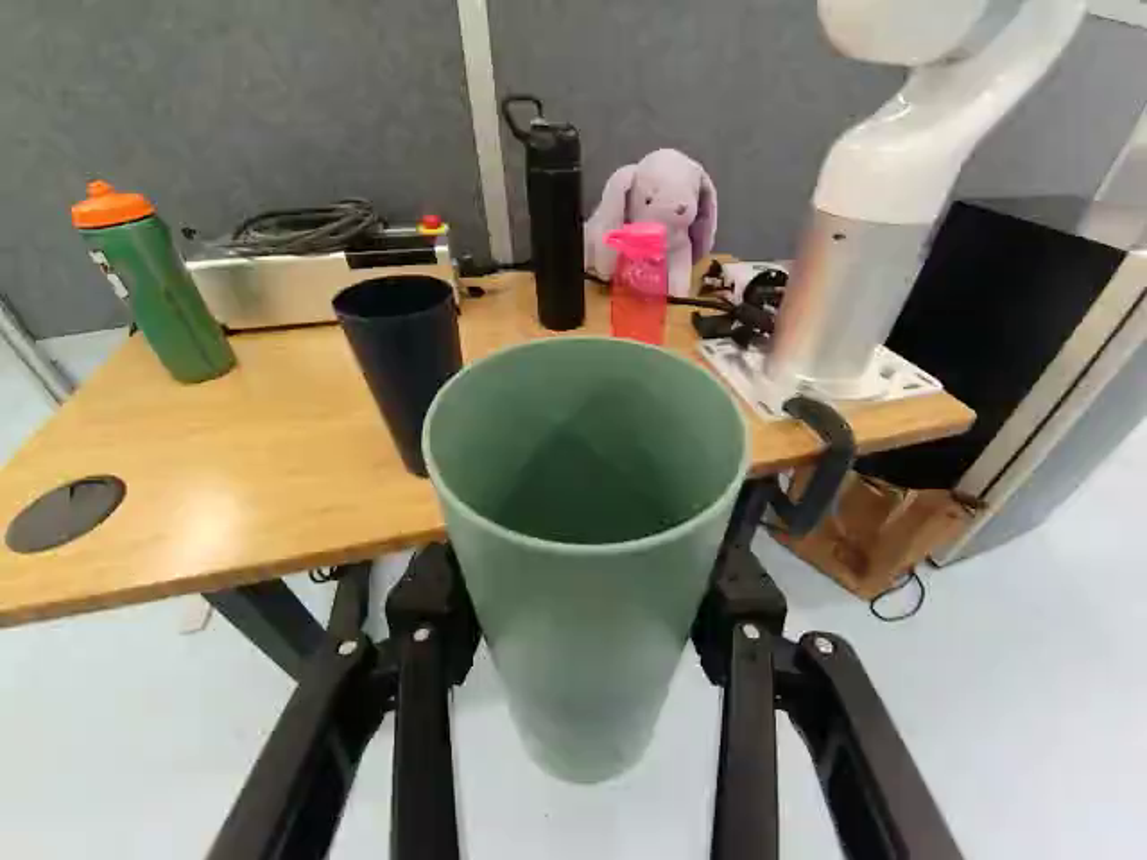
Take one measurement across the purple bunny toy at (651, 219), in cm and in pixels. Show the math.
Real size ≈ 20.8 cm
Opposite edges: (601, 196), (711, 248)
Size in pixels = √((711 - 601)² + (248 - 196)²) = 122 px
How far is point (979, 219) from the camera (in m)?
0.89
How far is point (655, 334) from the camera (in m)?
0.53
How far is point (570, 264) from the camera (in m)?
0.59
